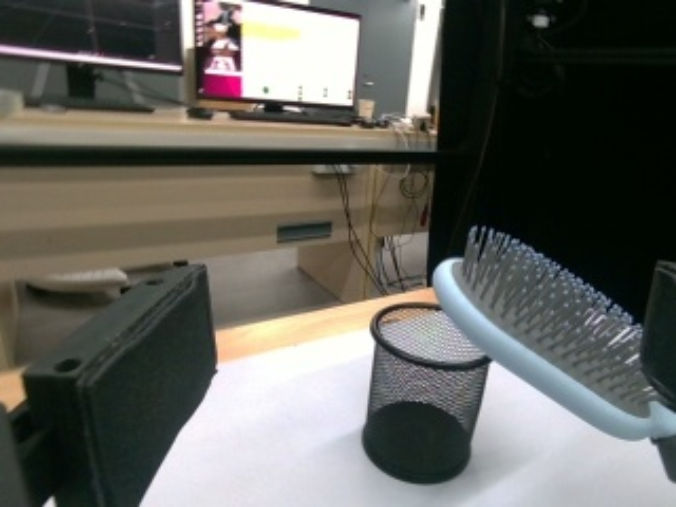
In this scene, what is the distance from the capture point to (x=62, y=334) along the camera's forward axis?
1.646 meters

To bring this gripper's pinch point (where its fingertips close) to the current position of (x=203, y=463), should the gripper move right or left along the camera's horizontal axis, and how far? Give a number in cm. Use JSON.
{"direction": "left", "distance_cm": 11.0}

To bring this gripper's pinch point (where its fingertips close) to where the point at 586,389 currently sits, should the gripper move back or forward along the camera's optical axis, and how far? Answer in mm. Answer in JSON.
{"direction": "forward", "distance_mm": 66}

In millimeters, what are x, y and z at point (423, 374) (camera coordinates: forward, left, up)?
(281, -54, -76)

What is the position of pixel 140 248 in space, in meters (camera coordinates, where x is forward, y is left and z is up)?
(1.415, 0.583, 0.015)

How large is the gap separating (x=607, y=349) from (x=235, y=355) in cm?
36.7

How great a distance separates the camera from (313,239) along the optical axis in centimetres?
168.7

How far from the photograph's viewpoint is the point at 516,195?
1539mm

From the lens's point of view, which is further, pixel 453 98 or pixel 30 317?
pixel 30 317

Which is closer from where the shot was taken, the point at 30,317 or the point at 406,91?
the point at 30,317

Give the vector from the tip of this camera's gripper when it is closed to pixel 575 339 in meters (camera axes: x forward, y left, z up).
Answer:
(0.078, -0.083, -0.030)

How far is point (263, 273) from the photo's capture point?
223.9 cm

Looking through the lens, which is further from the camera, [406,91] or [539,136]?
[406,91]

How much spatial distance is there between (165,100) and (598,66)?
145.5 cm

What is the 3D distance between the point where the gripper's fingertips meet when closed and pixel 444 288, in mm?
92

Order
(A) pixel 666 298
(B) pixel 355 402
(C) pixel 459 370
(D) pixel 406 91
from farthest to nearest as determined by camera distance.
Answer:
(D) pixel 406 91
(B) pixel 355 402
(C) pixel 459 370
(A) pixel 666 298

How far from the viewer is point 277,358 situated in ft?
1.456

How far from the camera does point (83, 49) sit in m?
1.494

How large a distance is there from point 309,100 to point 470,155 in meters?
0.700

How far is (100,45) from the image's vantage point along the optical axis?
1.511 meters

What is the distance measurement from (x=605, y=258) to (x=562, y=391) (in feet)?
4.439

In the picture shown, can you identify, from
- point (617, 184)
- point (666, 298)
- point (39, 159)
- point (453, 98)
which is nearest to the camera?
point (666, 298)

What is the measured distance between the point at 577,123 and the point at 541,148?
0.488 ft

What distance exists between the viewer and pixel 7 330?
140.9 centimetres

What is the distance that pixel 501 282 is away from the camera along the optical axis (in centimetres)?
20.2

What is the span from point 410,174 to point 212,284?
100.2 cm

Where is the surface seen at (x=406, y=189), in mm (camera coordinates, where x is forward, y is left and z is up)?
(1794, -274, 254)
